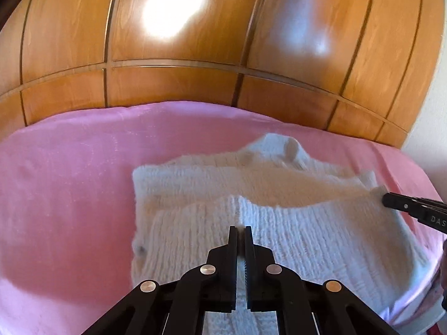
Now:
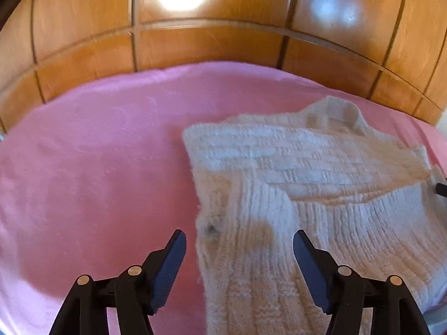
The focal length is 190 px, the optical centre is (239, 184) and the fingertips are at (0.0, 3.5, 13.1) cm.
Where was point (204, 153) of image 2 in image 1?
[144, 191]
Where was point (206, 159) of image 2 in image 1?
[145, 196]
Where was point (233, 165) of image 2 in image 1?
[165, 200]
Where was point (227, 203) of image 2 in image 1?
[152, 231]
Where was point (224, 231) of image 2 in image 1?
[149, 251]
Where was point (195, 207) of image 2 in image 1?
[133, 232]
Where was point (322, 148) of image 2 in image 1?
[246, 184]
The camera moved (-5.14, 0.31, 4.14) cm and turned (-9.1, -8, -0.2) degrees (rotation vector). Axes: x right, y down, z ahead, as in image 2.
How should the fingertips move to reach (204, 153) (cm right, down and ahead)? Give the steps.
Same point in image 1: (144, 191)
Lens distortion: too large to triangulate
Depth by eye ≈ 18.9 cm
Right of the camera ≈ -3.6 cm
Down from the camera ≈ -3.2 cm
From the fingertips = (right, down, depth) − fingertips = (-3.6, -3.2, 18.9) − (0.0, 3.5, 13.1) = (-3.6, -6.7, 5.8) cm
Would closing now pinch that exact spot? no
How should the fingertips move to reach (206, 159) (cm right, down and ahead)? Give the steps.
Same point in image 1: (145, 196)
Lens distortion: too large to triangulate
Depth by eye ≈ 18.5 cm
Right of the camera = (x − centre x) × depth / focal length = (206 − 239) × 18.5 / 190 = -3.2 cm
Down from the camera = (y − centre y) × depth / focal length = (159 − 184) × 18.5 / 190 = -2.4 cm
From the fingertips = (right, down, depth) − fingertips = (-3.2, -2.4, 18.5) − (0.0, 3.5, 13.1) = (-3.2, -5.9, 5.4) cm
Would closing now pinch that exact spot? no
